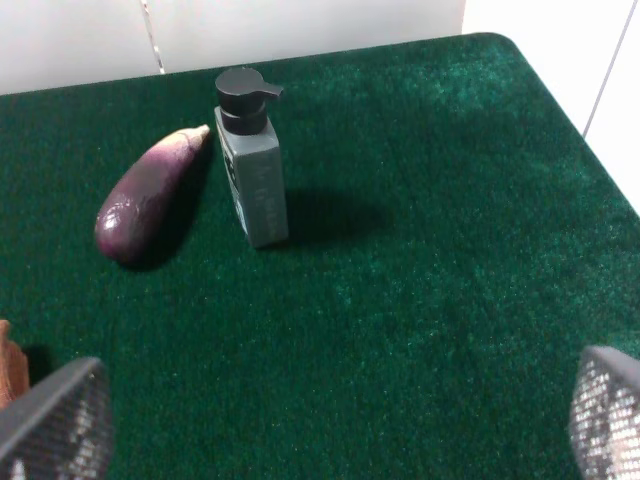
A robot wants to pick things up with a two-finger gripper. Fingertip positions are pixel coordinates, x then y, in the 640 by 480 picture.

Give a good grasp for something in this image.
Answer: [[205, 127], [301, 114]]

